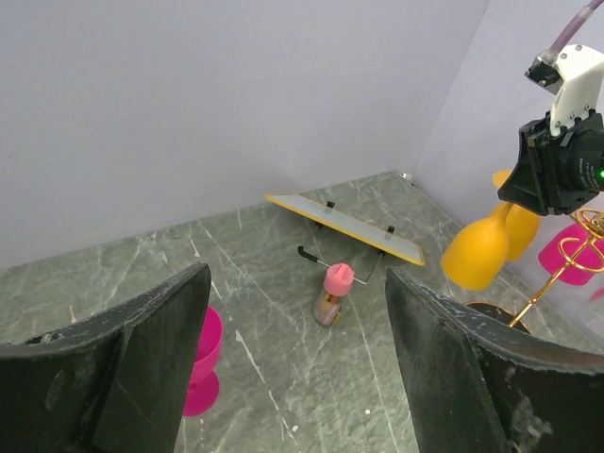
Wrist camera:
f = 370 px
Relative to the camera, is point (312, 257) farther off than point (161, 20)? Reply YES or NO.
YES
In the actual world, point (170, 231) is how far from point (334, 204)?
about 35.9 centimeters
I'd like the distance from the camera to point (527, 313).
about 72.9 centimeters
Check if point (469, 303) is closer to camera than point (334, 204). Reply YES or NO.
YES
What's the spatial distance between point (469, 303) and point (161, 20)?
about 71.0 centimeters
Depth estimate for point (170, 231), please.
about 73.5 centimeters
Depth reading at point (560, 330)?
about 71.1 centimeters
